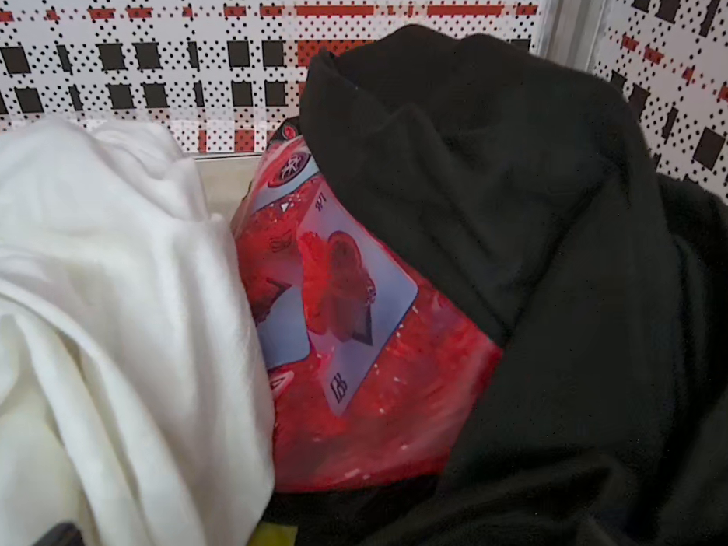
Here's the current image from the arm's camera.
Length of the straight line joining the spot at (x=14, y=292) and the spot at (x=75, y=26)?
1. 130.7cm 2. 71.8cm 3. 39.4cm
3. 39.4cm
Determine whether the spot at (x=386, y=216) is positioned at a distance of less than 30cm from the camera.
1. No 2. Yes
2. Yes
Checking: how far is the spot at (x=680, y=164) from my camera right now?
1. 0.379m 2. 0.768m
1. 0.379m
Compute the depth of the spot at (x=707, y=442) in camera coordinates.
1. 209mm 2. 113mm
2. 113mm
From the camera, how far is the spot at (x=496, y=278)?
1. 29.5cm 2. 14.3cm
2. 14.3cm
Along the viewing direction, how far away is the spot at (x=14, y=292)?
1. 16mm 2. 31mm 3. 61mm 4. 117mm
4. 117mm
